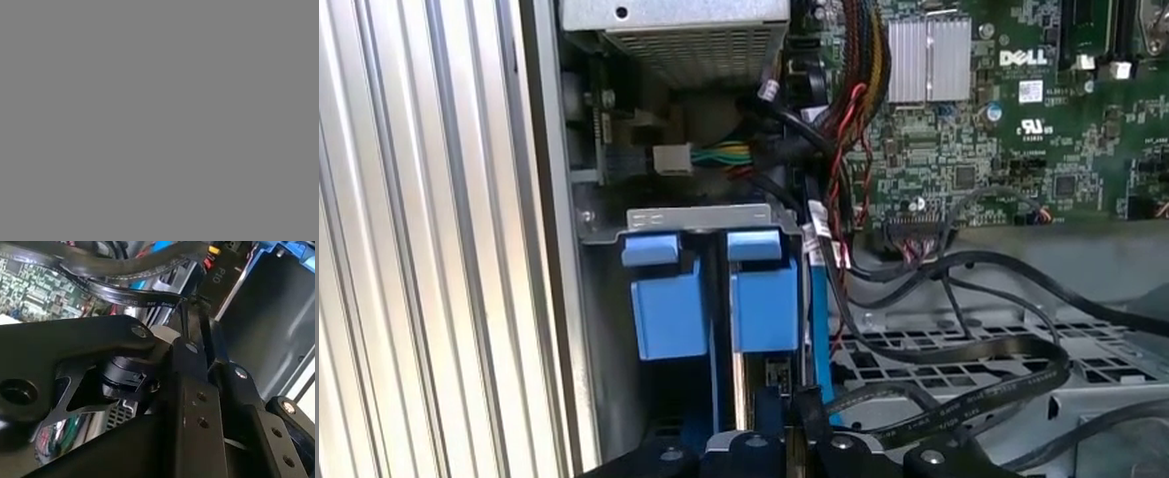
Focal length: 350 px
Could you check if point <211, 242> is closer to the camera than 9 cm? no
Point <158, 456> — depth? around 8.0 cm
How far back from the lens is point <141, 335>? around 11.4 cm
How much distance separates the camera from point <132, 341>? around 10.9 cm
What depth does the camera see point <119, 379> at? around 11.1 cm
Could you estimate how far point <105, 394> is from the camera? around 11.1 cm
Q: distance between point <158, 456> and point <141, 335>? around 4.5 cm
